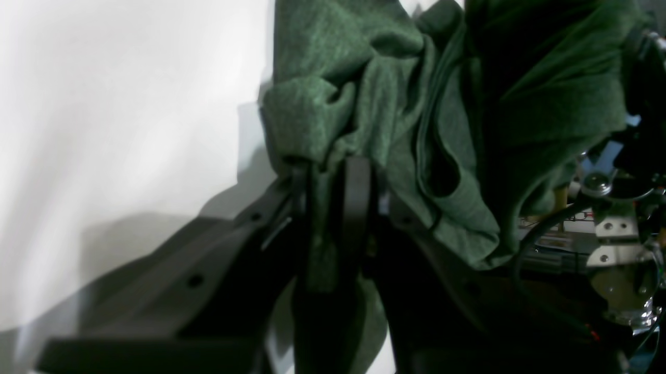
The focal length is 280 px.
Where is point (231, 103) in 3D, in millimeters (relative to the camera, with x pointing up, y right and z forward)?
(33, -41, 107)

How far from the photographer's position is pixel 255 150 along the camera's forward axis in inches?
4.62

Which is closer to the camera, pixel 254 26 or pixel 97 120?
pixel 97 120

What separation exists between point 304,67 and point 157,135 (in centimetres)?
5.7

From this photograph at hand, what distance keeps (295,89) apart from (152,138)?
0.164 ft

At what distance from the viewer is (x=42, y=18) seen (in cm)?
6.8

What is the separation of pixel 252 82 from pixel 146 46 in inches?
1.43

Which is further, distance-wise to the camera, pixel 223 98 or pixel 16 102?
pixel 223 98

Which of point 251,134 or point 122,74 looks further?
point 251,134

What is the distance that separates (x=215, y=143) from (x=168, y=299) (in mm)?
63

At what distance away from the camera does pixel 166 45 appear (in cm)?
9.0

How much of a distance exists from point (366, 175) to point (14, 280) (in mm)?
98

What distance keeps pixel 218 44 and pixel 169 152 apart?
4.3cm

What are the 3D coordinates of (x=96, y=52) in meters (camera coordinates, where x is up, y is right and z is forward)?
(0.038, -0.067, 0.077)

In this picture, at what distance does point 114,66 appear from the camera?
0.080m

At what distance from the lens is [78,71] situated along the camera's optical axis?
74 mm

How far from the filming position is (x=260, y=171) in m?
0.120

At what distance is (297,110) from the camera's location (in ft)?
0.338

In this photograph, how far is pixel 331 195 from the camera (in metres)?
0.101

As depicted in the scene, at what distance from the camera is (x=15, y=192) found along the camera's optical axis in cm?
6.7

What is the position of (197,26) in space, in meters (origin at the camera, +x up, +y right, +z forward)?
(0.056, -0.048, 0.096)
